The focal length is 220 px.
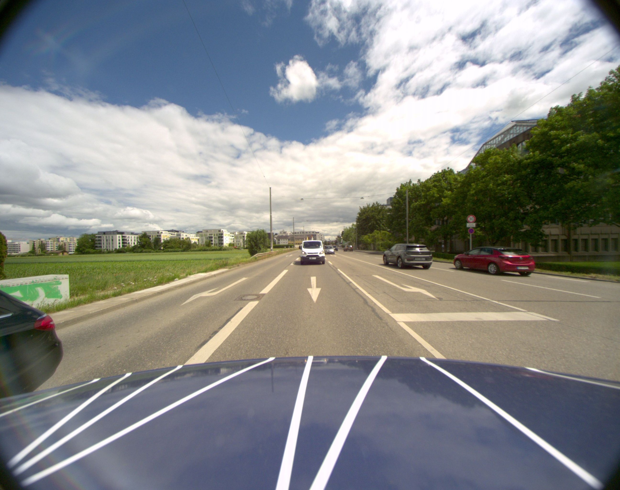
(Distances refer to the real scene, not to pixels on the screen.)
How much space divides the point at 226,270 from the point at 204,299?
6948 mm

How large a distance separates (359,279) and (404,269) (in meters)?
5.33

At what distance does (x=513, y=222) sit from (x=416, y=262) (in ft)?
46.6

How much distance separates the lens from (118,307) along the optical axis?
5719mm

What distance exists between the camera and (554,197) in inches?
671

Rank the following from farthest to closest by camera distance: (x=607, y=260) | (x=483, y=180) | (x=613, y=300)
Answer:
(x=607, y=260)
(x=483, y=180)
(x=613, y=300)

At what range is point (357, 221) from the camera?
3023 inches

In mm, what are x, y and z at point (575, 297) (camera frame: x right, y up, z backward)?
(8059, -1526, -6638)

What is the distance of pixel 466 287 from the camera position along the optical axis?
27.2 feet

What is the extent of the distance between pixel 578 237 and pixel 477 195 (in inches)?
813

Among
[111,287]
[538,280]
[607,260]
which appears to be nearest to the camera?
[538,280]

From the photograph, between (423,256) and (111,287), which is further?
(111,287)

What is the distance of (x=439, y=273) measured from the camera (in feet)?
39.4

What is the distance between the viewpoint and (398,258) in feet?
46.1

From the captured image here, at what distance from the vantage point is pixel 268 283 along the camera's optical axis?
9.56 metres

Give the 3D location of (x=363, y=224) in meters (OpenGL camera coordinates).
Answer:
(15.81, 6.87, -65.42)

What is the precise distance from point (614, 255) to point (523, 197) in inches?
941

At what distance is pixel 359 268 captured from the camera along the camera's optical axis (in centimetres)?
1481

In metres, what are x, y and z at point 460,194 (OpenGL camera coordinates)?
(18.20, 6.39, -26.56)

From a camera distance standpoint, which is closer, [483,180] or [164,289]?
[164,289]

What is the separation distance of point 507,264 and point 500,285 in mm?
2126

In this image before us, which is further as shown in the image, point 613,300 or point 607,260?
point 607,260

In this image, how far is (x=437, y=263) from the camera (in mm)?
11453
